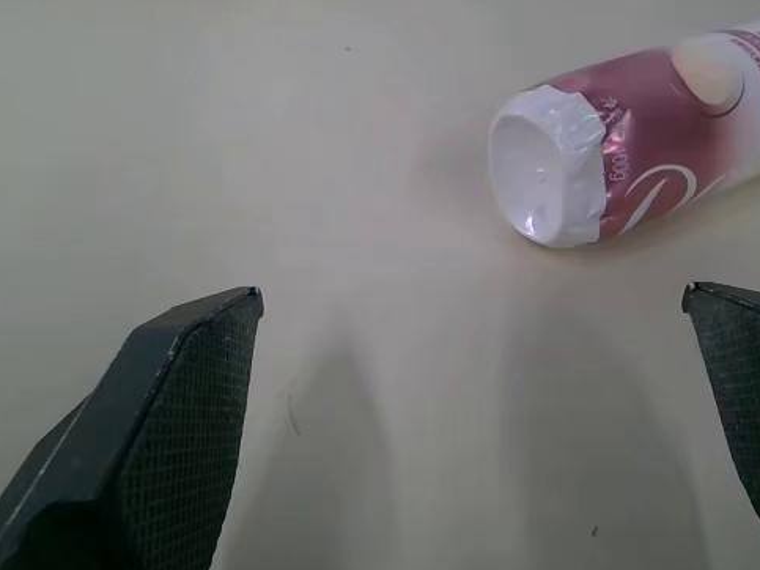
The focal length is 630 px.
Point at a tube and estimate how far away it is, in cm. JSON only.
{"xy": [689, 114], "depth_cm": 14.1}
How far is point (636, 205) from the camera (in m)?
0.143
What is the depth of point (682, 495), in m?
0.103
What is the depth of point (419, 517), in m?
0.103
